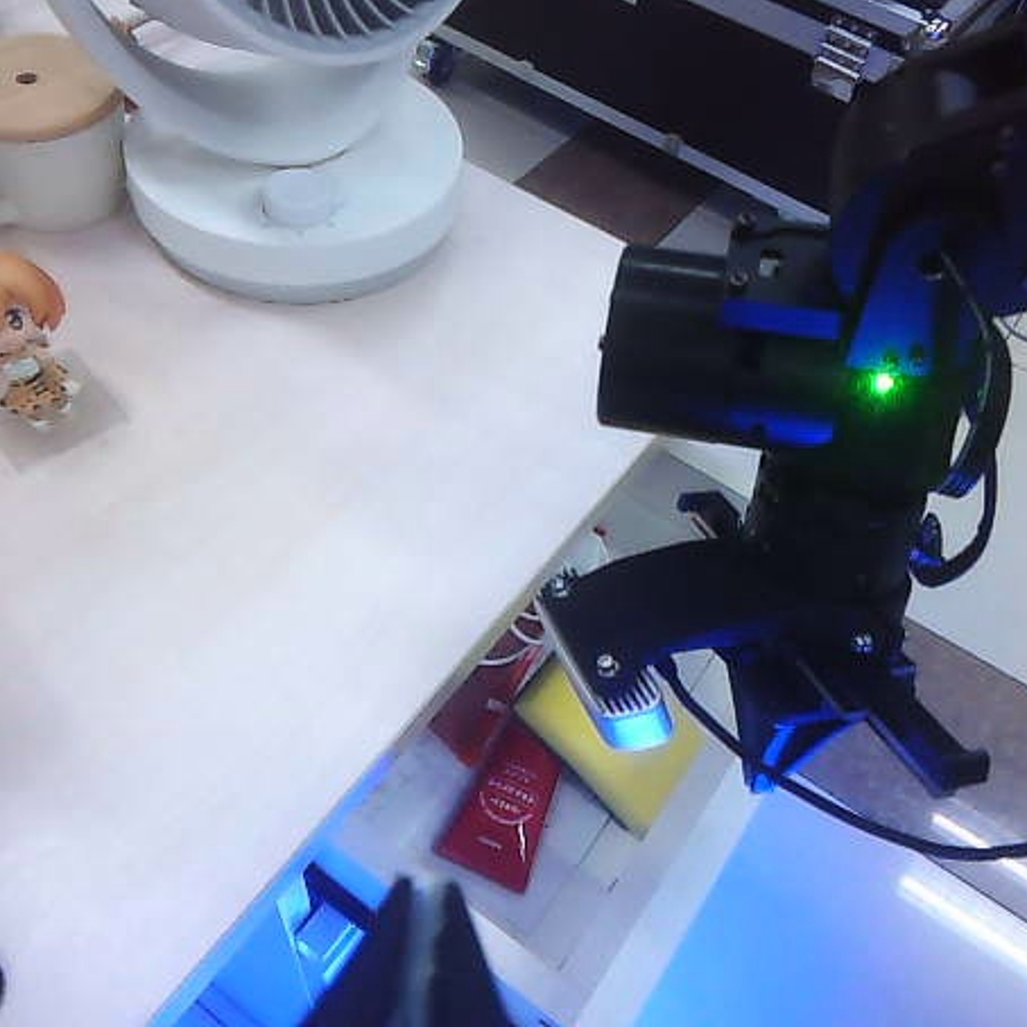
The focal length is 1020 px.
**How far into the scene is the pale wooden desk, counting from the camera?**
520 mm

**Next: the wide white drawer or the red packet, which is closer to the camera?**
the wide white drawer

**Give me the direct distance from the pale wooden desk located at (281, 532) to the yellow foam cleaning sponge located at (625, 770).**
240 mm

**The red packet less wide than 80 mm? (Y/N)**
Y

